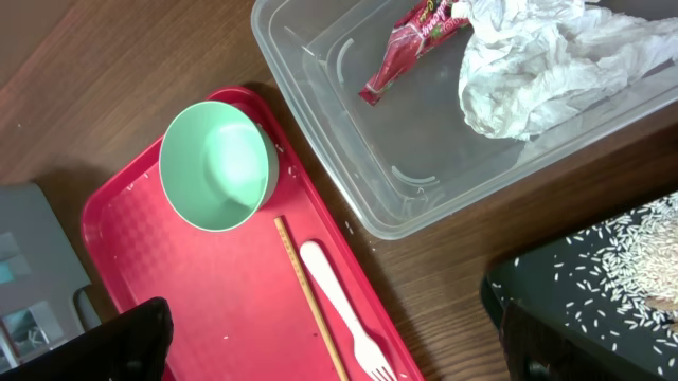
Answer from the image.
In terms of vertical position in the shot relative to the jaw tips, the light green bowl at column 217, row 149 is further up.
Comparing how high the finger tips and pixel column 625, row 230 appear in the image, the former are lower.
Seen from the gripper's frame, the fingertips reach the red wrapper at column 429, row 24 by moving 7.3 cm right, 7.7 cm up and 23.2 cm forward.
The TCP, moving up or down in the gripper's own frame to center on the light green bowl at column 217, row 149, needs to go 4.0 cm down.
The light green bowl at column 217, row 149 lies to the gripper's left.
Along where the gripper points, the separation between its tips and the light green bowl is 27.2 cm.
